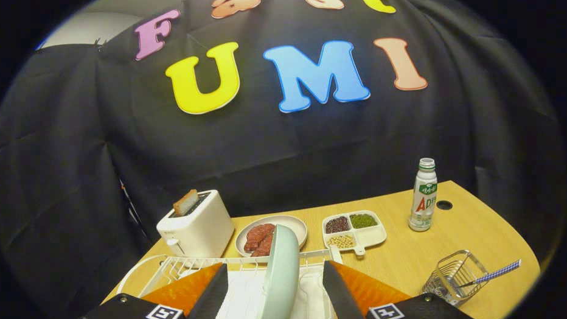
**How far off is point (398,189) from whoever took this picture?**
78.2 centimetres.

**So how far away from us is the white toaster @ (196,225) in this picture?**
40.1 centimetres.

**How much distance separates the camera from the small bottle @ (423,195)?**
37.8 centimetres.

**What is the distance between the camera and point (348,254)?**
40.8 centimetres.

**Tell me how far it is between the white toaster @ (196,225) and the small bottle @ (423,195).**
54.0 centimetres.

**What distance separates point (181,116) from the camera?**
73.7 centimetres.

